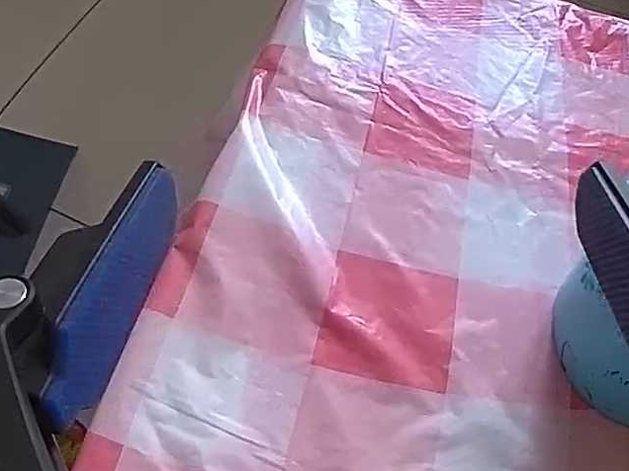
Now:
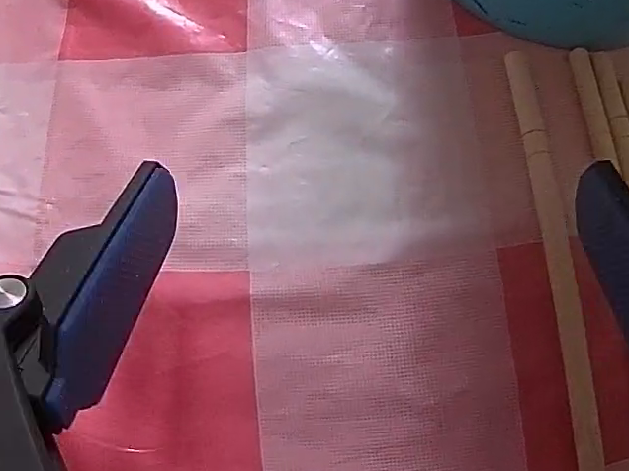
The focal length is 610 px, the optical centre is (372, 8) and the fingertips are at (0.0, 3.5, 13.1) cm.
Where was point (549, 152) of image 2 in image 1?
out of view
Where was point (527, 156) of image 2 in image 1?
out of view
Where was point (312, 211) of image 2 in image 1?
out of view
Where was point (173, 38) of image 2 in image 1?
[397, 372]
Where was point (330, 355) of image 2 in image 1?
out of view
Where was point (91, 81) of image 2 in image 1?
[334, 385]
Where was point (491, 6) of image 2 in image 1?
[596, 398]
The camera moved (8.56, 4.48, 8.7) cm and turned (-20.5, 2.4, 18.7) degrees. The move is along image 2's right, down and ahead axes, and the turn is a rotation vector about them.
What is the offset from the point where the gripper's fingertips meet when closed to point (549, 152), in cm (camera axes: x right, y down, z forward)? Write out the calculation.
Same point in image 1: out of view, so can't triangulate
Estimated depth ≈ 14.0 cm
Right of the camera ≈ 4.3 cm
Down from the camera ≈ 3.5 cm
Offset = (right, down, depth) - fingertips = (4.3, 3.5, 14.0) - (0.0, 3.5, 13.1) = (4.3, 0.0, 0.9) cm
Would the fingertips close on that exact spot? maybe
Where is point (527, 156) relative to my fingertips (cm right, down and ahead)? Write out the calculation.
Same point in image 1: out of view, so can't triangulate
Estimated depth ≈ 14.0 cm
Right of the camera ≈ 3.7 cm
Down from the camera ≈ 3.5 cm
Offset = (right, down, depth) - fingertips = (3.7, 3.5, 14.0) - (0.0, 3.5, 13.1) = (3.7, 0.0, 0.9) cm
Would the fingertips close on that exact spot? maybe
